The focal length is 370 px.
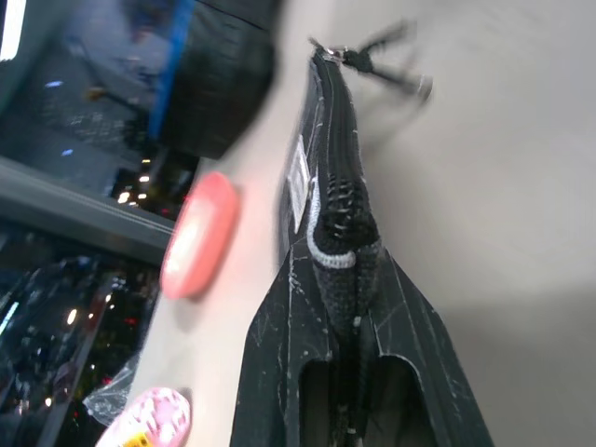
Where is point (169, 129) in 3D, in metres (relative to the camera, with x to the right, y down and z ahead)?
(-0.169, -0.126, 0.488)

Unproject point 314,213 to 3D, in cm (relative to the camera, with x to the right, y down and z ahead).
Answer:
(0.3, -0.2, 6.8)

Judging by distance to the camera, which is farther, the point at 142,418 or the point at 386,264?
the point at 142,418

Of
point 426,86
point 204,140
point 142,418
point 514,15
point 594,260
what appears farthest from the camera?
point 204,140

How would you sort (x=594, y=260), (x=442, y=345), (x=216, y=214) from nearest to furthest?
(x=442, y=345) → (x=594, y=260) → (x=216, y=214)

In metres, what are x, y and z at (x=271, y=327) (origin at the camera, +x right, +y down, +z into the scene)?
(-0.004, 0.018, 0.064)

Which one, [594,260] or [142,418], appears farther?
[142,418]

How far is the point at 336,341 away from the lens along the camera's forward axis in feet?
0.208

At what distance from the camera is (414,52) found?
0.230m

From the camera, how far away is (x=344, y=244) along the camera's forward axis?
6.2 centimetres

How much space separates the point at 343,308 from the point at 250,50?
0.461 metres

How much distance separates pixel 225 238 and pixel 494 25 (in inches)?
13.54

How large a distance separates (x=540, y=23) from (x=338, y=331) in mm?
167

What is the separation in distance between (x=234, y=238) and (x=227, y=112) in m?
0.162

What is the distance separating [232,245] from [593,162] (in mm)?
348

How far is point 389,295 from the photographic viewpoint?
0.068m

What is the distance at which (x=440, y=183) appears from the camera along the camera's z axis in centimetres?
17.2

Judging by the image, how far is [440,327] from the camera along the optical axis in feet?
0.210

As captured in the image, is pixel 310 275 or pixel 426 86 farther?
pixel 426 86

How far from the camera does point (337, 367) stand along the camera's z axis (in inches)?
2.43

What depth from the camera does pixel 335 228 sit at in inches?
2.50

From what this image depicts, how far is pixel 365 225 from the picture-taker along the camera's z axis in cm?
6.3
